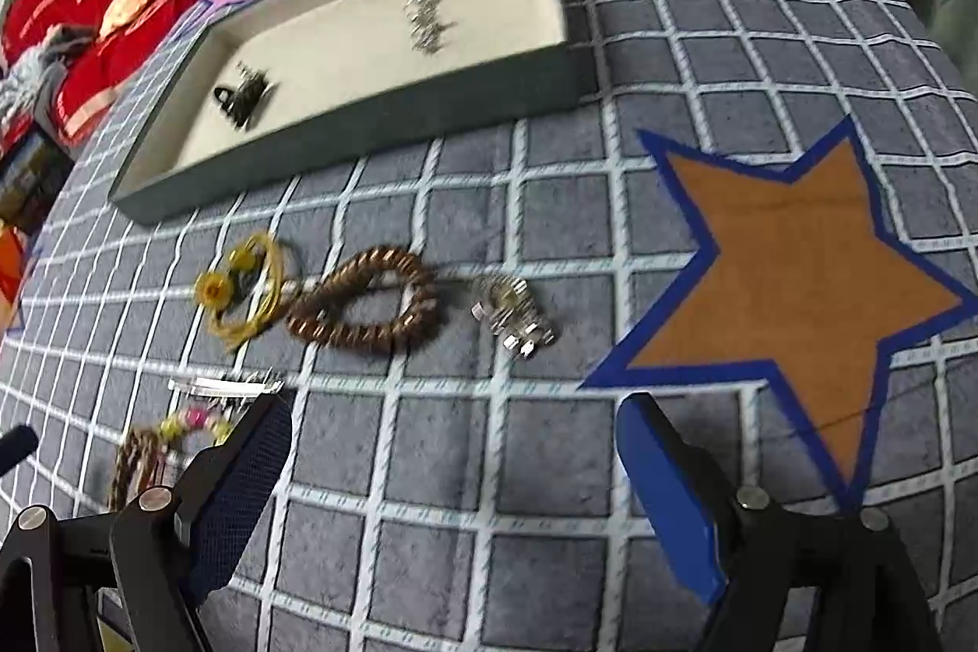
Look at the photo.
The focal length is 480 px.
If the rule is 'grab the silver pendant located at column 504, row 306 unless it is closer to the camera than the black hair clip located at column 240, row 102', should the silver pendant be grabbed?
=> no
Would a coin placed midway between the silver pendant and the black hair clip be on the left of the black hair clip in the photo?
=> no
Assuming they are the same real size, which would fill more of this camera's frame, the silver pendant or the black hair clip?
=> the silver pendant
With x set to the black hair clip's center column, would img[:, :x] contain the silver pendant's center?
=> no
